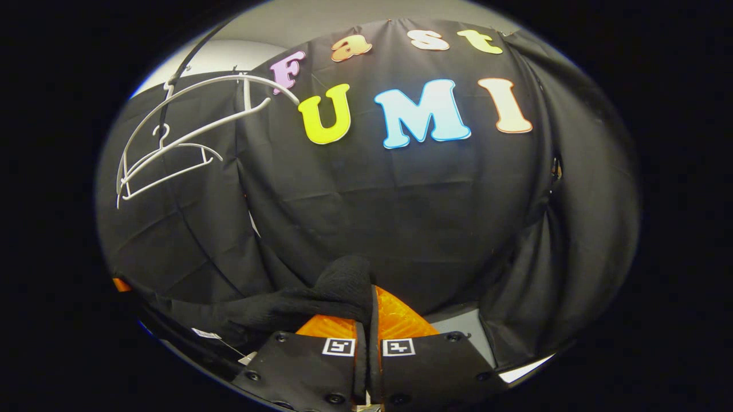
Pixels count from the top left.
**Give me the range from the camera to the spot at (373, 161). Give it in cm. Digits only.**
70.0

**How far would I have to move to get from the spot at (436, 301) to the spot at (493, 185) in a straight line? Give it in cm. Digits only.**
69.1

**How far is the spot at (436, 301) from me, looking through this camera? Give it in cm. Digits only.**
79.5

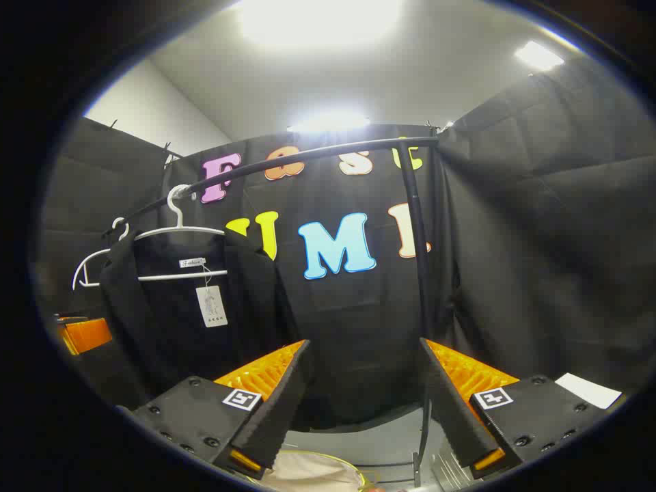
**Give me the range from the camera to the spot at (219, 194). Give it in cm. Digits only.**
110.9

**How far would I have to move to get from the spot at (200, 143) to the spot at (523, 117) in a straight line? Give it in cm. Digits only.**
310.5

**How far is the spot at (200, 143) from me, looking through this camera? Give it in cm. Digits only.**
216.5

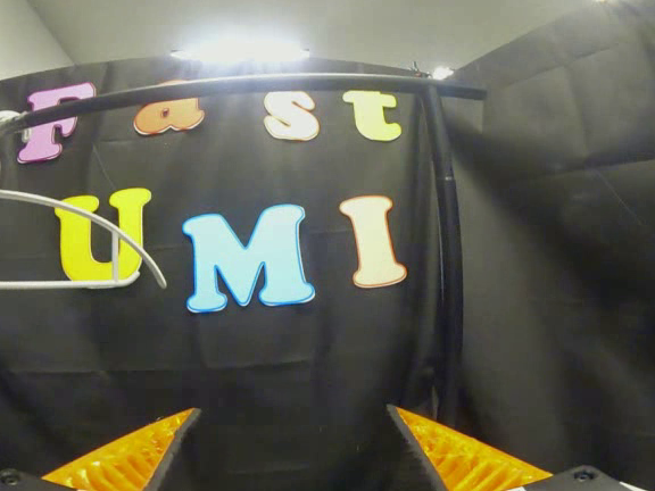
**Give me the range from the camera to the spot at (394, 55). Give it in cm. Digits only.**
271.1

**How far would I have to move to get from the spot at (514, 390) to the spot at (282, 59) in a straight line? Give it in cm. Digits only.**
138.9

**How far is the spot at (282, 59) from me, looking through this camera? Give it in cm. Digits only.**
118.9

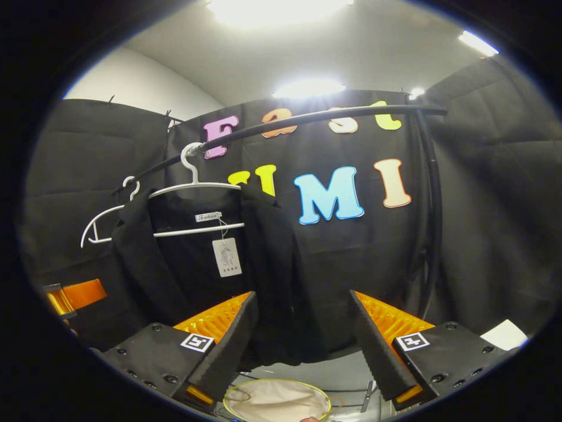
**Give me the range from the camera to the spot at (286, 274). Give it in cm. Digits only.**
35.9

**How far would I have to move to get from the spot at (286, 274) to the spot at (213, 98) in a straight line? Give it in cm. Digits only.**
324.5

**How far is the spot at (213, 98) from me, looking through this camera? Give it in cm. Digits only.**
241.1

